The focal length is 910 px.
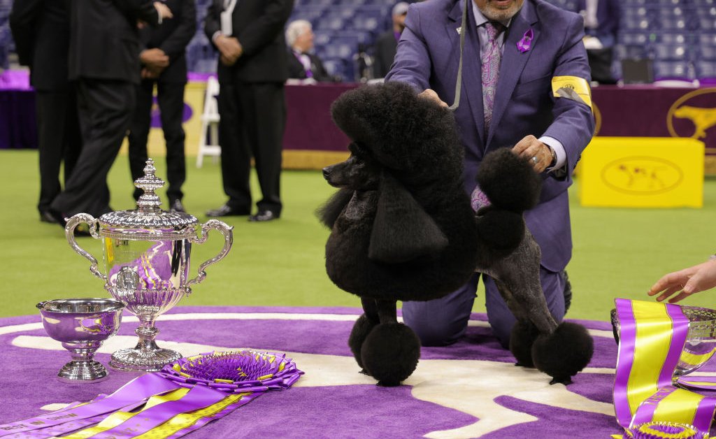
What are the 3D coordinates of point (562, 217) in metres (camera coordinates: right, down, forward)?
(0.59, -0.01, 2.62)

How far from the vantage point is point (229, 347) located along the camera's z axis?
2.58 metres

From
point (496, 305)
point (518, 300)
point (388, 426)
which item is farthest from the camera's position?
point (496, 305)

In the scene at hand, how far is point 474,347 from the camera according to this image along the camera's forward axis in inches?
106

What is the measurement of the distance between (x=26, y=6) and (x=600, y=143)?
3692 millimetres

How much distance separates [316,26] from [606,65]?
5.66m

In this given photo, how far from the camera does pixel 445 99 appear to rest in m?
2.60

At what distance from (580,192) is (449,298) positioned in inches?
151

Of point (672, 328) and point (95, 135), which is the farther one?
point (95, 135)

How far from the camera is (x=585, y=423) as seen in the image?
1941mm

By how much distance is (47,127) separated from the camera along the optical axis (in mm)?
4949

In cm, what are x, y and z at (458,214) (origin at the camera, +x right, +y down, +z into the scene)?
(23, -1, 206)

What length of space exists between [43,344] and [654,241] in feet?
11.0

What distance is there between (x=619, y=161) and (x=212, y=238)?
2987 mm

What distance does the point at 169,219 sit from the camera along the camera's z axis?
2381mm

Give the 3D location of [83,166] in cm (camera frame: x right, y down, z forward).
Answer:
(-133, -26, 441)

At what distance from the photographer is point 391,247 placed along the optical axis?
1941 millimetres

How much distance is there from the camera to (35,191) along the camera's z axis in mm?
6770

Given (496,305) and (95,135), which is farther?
(95,135)

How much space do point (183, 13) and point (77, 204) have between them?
1714 millimetres

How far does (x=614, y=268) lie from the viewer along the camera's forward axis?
4074 millimetres

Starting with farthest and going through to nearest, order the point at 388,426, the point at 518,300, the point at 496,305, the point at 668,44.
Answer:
the point at 668,44 → the point at 496,305 → the point at 518,300 → the point at 388,426

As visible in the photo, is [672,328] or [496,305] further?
[496,305]
